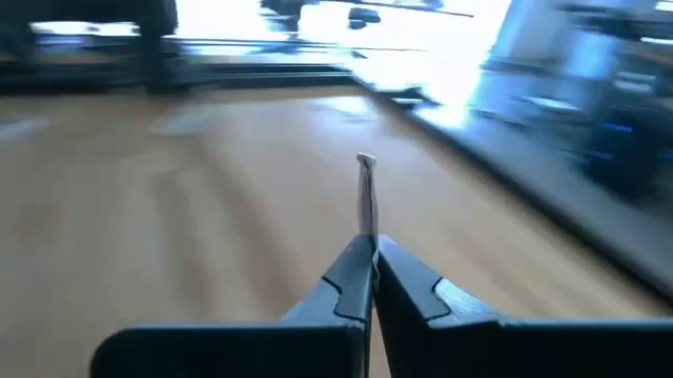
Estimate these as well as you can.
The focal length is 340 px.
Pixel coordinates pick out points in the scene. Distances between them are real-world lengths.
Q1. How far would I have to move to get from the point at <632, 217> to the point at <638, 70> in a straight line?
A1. Looks like 101.1 cm.

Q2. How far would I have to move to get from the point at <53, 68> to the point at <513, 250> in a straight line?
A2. Looks like 63.6 cm.

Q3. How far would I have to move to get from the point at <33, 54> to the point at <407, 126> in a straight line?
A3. Looks like 54.4 cm.

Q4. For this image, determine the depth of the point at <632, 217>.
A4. It's about 206.2 cm away.

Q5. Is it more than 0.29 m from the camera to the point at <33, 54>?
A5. yes

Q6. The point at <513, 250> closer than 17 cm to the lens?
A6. no

